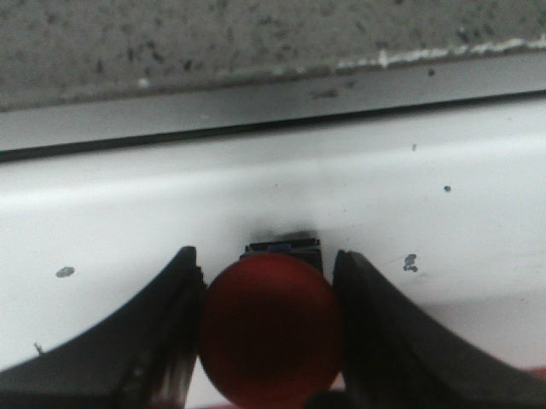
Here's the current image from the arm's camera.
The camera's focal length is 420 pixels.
camera proximity pixel (236, 32) vs pixel (189, 239)	Pixel (236, 32)
the red button located at (271, 327) observed depth	10.0cm
pixel (350, 307) z distance from camera	10.8cm
more remote of pixel (56, 117) and pixel (428, 132)	Pixel (428, 132)
pixel (265, 60) distance from lens	9.0cm
pixel (265, 60) / the red button located at (271, 327) distance	6.2cm
